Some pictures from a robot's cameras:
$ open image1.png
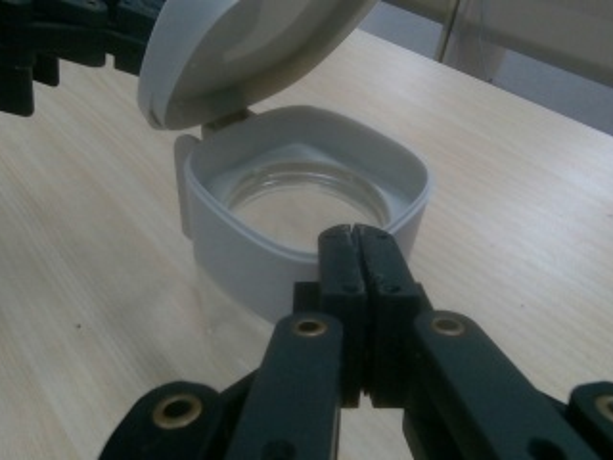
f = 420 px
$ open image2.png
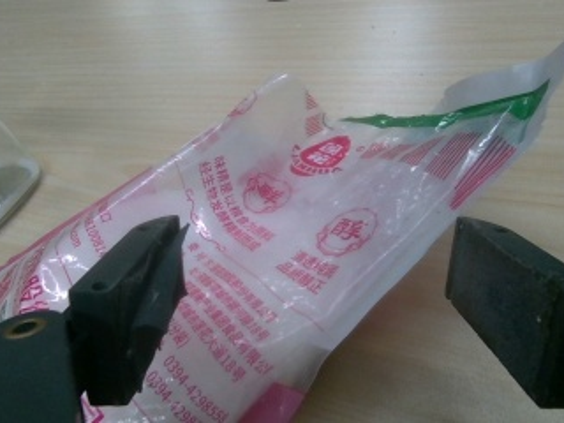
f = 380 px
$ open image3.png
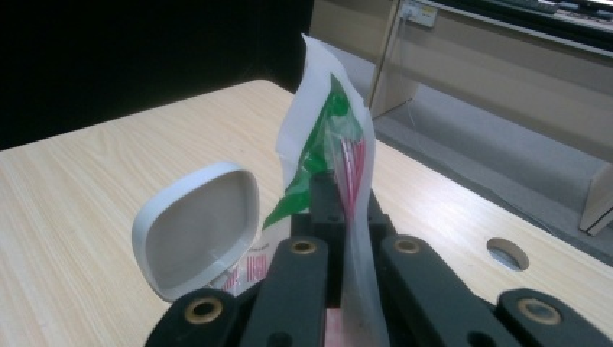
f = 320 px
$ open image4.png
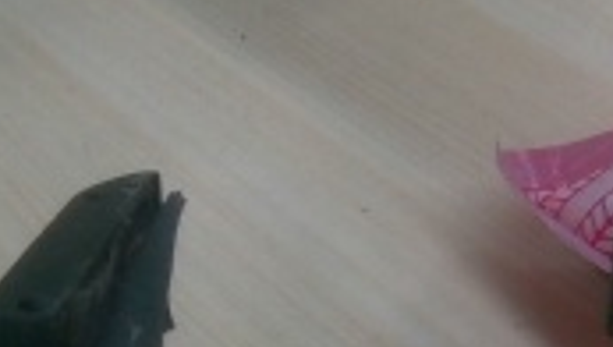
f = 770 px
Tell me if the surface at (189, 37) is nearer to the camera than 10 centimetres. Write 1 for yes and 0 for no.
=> 0
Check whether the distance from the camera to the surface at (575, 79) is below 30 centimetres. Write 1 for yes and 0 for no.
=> 1
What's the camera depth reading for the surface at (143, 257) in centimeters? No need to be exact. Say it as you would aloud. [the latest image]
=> nine centimetres
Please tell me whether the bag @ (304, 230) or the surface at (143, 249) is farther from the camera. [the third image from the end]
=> the bag @ (304, 230)
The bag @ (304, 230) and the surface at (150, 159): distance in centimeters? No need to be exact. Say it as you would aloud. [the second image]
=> fifteen centimetres
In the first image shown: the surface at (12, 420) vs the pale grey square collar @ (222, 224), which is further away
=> the surface at (12, 420)
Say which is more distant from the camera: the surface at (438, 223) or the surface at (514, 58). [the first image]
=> the surface at (514, 58)
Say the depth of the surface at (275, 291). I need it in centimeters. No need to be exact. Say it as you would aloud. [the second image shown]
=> eleven centimetres
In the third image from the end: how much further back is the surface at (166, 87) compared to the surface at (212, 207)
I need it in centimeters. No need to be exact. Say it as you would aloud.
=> sixteen centimetres
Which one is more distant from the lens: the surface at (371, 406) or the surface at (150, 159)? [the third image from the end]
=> the surface at (150, 159)
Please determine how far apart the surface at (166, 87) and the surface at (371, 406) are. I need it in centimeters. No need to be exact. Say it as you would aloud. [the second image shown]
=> twenty-six centimetres
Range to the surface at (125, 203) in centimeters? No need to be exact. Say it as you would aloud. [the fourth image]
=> nine centimetres
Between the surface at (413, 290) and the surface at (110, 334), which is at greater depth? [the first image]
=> the surface at (110, 334)
